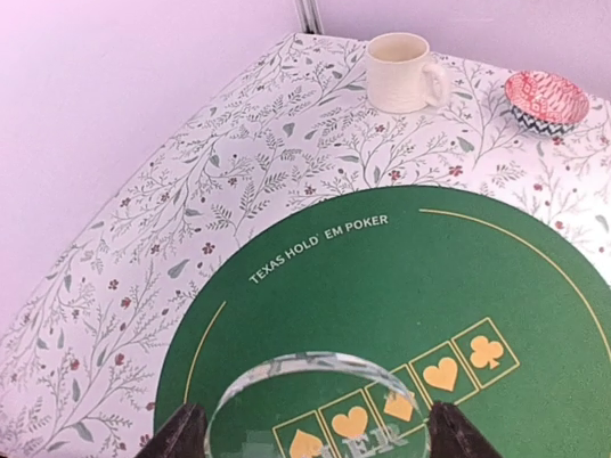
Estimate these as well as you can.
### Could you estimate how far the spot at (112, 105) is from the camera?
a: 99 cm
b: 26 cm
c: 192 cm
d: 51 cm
d

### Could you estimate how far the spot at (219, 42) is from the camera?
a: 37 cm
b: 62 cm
b

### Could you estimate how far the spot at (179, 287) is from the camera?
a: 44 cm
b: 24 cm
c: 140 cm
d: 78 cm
a

